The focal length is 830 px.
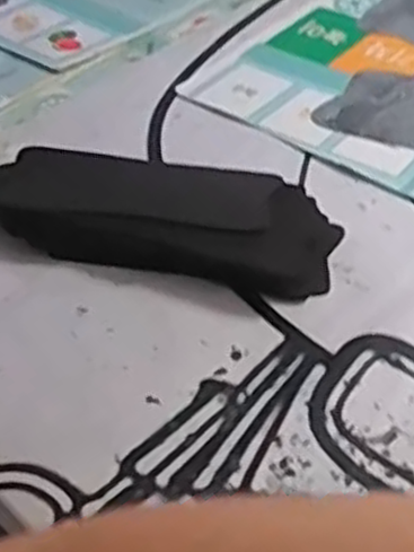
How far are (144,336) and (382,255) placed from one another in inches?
6.46

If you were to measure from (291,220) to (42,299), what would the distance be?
0.562 ft

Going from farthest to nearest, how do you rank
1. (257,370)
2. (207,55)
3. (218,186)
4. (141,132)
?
1. (207,55)
2. (141,132)
3. (218,186)
4. (257,370)

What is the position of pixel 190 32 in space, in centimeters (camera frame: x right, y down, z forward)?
(-1.6, -23.4, 79.5)

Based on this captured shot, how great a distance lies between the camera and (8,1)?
0.92m

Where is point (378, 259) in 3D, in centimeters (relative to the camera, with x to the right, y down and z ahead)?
(11.2, -1.1, 53.8)

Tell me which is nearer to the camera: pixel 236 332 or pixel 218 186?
pixel 236 332

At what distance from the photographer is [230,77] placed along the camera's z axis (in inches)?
28.58

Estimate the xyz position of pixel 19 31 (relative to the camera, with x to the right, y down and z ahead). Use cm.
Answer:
(-19.2, -25.1, 85.9)

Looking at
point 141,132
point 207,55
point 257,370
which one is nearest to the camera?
point 257,370

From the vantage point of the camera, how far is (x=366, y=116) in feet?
2.13

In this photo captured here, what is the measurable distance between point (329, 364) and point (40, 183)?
259 mm

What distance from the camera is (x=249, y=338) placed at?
501 millimetres

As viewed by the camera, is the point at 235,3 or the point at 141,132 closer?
the point at 141,132

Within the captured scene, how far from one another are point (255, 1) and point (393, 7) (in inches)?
5.35

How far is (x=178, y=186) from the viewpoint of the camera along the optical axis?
1.900 feet

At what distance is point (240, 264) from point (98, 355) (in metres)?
0.11

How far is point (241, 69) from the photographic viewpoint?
0.73m

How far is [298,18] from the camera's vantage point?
78.3 centimetres

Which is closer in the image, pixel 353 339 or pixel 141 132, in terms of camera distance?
pixel 353 339

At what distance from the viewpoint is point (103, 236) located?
0.57 metres

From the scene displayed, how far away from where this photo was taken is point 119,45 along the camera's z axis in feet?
2.62

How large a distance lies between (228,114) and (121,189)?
0.481ft
